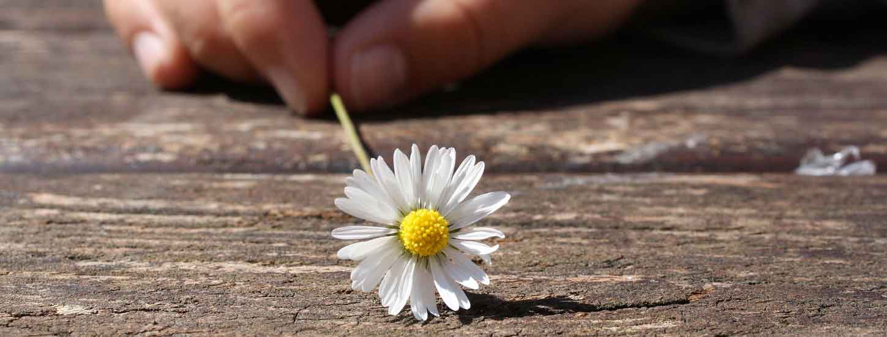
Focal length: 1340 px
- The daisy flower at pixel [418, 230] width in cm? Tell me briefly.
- Just about 2.1 centimetres.
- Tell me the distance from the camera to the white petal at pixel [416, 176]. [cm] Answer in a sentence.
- It's about 16.2 centimetres away.
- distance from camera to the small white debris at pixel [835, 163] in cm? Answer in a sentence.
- The small white debris at pixel [835, 163] sits about 21.2 centimetres away.
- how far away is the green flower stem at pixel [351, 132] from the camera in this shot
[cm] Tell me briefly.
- Roughly 20.1 centimetres from the viewpoint.
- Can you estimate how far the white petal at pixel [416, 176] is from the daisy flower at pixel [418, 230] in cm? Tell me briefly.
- Roughly 0.7 centimetres in a straight line.
